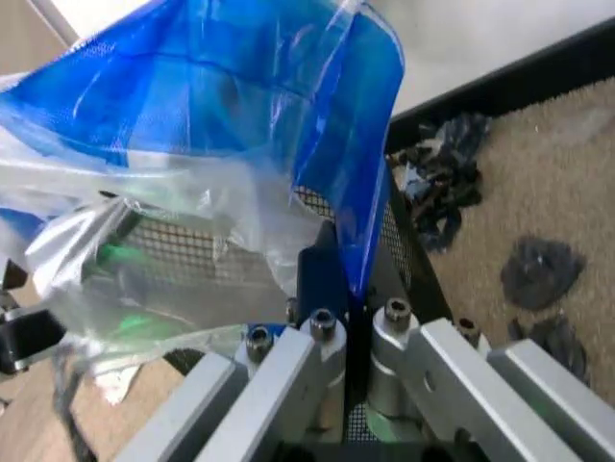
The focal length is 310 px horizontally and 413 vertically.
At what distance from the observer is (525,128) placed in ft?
1.268

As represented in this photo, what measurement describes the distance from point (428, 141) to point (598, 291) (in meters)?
0.282

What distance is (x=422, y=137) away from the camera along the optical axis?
1.642 ft

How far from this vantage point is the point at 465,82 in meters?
0.432

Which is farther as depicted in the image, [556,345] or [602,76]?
[602,76]

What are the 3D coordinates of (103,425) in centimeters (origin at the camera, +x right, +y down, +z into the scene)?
(-46.1, 32.5, 71.1)

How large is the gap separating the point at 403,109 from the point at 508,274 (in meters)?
0.269

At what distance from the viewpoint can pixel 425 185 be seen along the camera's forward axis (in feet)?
1.444

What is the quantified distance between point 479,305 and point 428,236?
10.5 cm

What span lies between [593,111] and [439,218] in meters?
0.179

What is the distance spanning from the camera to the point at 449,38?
0.407m

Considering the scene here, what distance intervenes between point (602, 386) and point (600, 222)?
12.1 centimetres

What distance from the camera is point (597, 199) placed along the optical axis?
29.2 centimetres

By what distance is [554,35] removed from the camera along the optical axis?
13.89 inches

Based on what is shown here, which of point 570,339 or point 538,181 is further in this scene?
point 538,181

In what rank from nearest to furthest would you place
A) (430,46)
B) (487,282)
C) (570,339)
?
(570,339) < (487,282) < (430,46)

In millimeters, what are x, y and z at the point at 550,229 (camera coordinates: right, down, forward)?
(247, -6, 309)

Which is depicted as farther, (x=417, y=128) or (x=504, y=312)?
(x=417, y=128)

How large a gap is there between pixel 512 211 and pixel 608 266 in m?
0.097

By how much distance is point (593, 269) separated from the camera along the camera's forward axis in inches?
10.50

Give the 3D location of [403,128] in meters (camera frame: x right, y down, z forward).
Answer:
(0.165, -0.135, 0.517)

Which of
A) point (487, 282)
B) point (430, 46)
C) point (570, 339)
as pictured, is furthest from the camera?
point (430, 46)

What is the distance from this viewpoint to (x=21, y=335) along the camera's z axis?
0.278 meters
